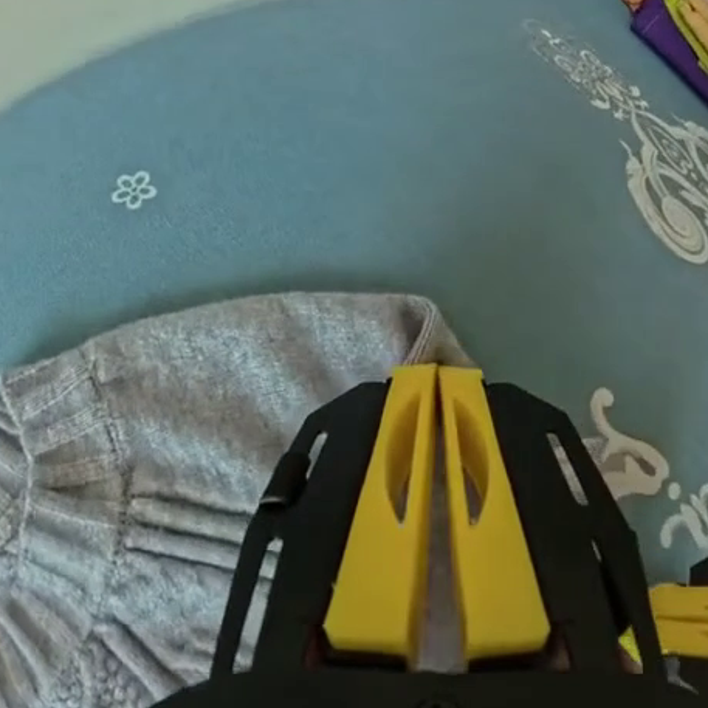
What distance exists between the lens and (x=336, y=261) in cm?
19.5

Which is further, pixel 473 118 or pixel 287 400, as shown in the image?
pixel 473 118

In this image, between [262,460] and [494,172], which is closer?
[262,460]

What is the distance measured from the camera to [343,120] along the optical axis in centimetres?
22.5

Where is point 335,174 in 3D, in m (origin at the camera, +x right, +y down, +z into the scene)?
(-0.012, -0.090, 0.212)

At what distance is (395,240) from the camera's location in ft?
0.669

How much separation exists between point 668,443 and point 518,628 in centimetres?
20.6

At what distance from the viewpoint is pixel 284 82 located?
0.752ft

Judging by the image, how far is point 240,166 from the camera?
0.673 ft

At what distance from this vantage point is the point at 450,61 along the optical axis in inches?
10.33

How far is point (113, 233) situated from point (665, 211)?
34.8cm

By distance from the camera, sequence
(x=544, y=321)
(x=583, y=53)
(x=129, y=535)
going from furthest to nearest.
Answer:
1. (x=583, y=53)
2. (x=544, y=321)
3. (x=129, y=535)

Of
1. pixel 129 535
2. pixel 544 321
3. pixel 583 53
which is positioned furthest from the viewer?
pixel 583 53

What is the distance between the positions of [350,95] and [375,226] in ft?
0.317

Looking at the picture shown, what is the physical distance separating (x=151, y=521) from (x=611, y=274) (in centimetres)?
26.2

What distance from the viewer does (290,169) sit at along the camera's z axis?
0.683 feet

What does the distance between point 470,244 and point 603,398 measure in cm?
10.6

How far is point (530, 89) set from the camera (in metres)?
0.270

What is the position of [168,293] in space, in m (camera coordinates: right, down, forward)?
(-0.079, -0.026, 0.178)

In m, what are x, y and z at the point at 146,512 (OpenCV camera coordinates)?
(-0.076, 0.054, 0.142)

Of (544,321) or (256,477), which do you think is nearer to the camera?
(256,477)

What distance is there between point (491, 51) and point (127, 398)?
0.331 metres

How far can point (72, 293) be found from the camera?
17.3 cm
